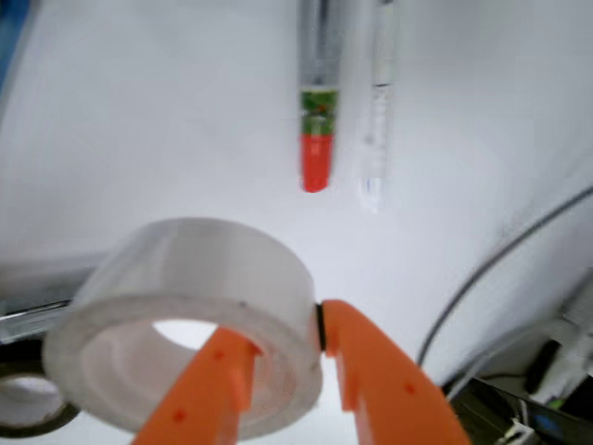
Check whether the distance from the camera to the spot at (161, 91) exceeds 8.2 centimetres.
yes
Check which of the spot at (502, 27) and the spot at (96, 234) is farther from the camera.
the spot at (502, 27)
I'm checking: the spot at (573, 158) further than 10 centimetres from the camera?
yes
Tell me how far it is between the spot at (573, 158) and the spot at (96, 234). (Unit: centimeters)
41.3 centimetres
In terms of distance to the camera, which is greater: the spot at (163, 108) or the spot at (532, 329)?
the spot at (532, 329)
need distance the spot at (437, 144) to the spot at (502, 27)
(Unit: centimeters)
8.3 centimetres
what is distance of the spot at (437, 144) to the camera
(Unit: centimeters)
23.8 centimetres
